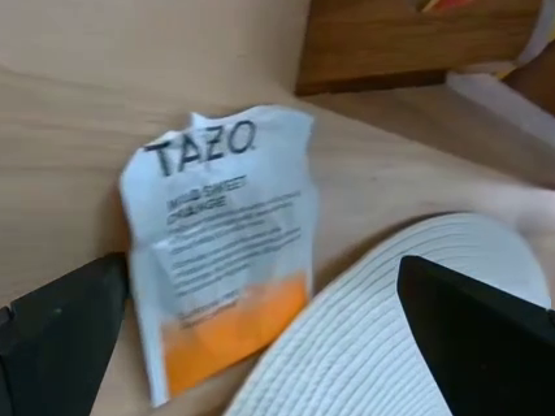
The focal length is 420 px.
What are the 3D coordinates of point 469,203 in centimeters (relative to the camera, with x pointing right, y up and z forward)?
(8.7, 0.2, 20.2)

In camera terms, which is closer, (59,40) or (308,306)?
(59,40)

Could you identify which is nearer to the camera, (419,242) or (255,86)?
(255,86)

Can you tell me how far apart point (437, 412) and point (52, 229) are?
0.677 feet

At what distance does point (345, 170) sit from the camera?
14.4 centimetres

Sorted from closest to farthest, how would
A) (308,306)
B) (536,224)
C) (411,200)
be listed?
(308,306), (411,200), (536,224)

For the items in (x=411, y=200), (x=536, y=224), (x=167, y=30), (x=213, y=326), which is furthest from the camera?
(x=536, y=224)

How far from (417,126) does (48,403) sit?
136 millimetres

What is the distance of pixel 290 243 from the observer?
0.132 meters

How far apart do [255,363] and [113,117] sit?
87mm

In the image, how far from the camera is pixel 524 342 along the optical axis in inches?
2.88

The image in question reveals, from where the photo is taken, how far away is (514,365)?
0.075 m

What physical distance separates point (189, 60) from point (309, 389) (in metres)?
0.117

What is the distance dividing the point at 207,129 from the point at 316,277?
67 mm

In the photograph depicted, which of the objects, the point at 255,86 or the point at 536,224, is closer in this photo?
the point at 255,86

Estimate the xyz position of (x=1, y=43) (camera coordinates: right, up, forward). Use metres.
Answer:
(-0.054, 0.032, 0.076)

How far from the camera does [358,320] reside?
0.161 metres

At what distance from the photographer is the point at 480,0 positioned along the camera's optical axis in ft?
0.304

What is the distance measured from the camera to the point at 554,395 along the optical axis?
0.224 ft

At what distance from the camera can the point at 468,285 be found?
0.093 m

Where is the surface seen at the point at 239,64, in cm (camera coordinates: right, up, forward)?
(-1.0, 3.9, 11.2)

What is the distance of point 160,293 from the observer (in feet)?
0.347
